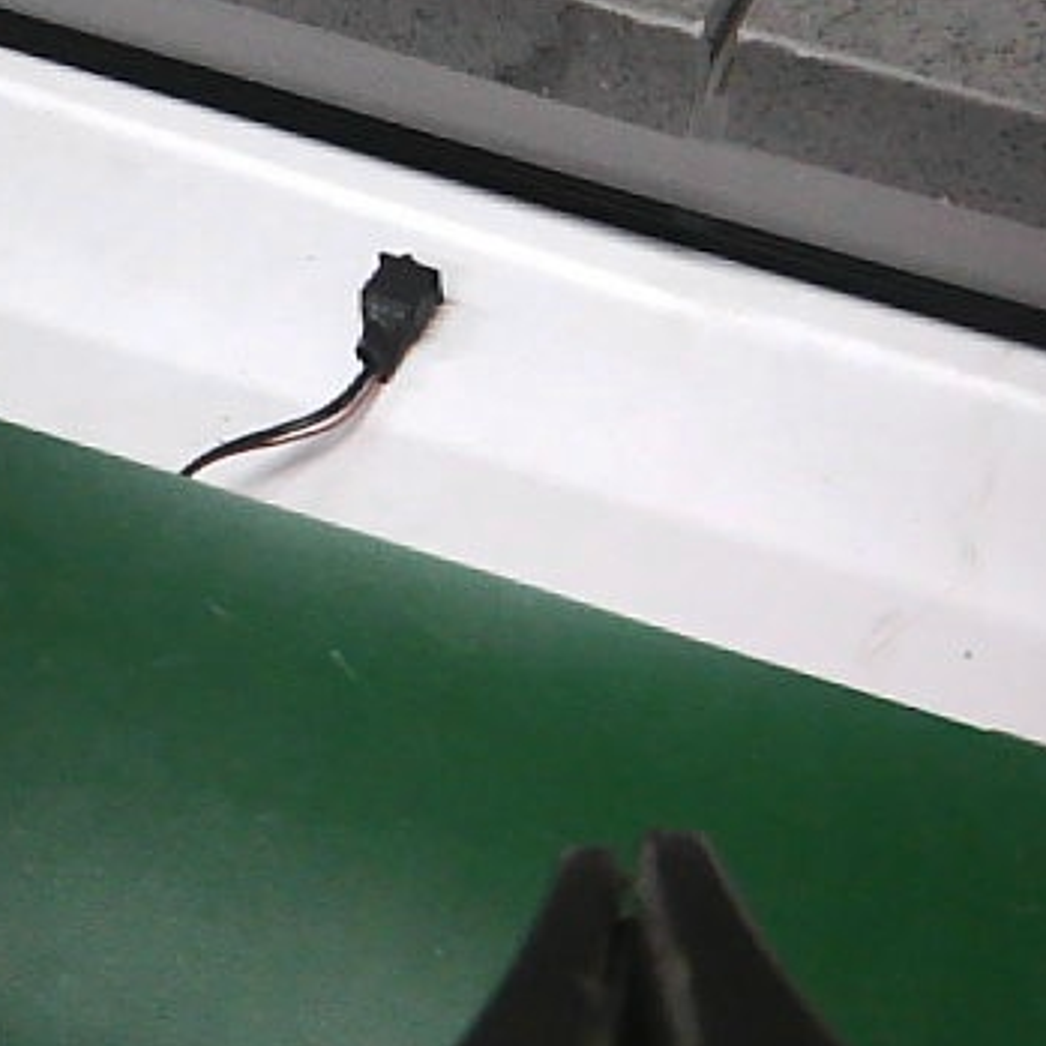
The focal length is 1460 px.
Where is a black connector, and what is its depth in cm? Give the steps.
Pixel: (403, 292)
Edge pixels: (366, 363), (418, 266)
Apparent size = sqrt((418 - 366)^2 + (363 - 266)^2) = 110 px
Actual size ≈ 3.5 cm
Distance = focal length * actual size / apparent size = 1460 * 3.5 / 110 = 46.5 cm
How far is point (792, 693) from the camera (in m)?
0.33
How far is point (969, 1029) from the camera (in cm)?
29.1
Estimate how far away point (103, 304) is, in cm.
46.1
